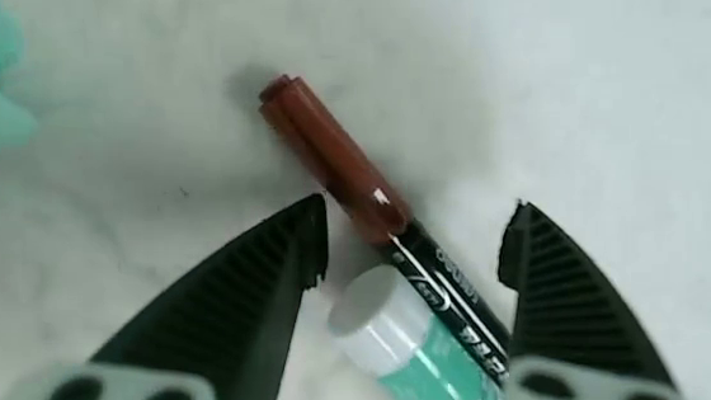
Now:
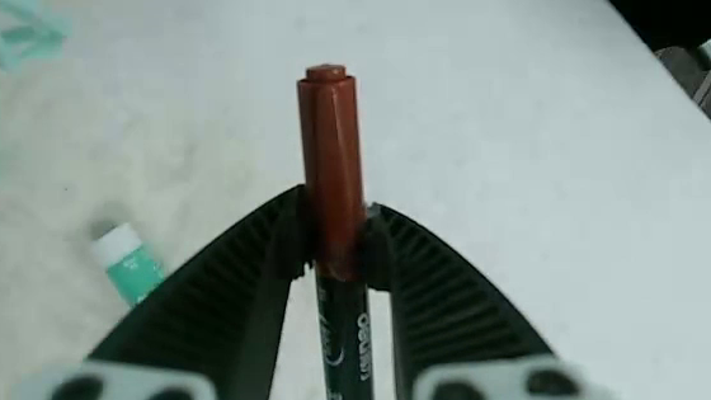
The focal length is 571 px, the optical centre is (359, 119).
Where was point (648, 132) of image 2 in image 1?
out of view
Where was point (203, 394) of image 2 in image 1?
on the gripper
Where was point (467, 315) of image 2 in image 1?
on the gripper
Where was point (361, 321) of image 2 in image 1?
moved
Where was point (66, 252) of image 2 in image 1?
hidden
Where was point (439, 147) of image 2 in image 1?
out of view
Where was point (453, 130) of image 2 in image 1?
out of view
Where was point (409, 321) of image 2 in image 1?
on the gripper
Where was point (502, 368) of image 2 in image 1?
on the gripper
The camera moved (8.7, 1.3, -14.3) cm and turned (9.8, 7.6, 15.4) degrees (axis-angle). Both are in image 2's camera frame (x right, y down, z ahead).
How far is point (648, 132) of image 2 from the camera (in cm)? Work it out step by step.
Match in image 1: out of view, so can't triangulate
Depth ≈ 39.1 cm
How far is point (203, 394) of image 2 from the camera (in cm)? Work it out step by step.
Match in image 1: it moves with the camera, so can't triangulate
Depth ≈ 7.1 cm
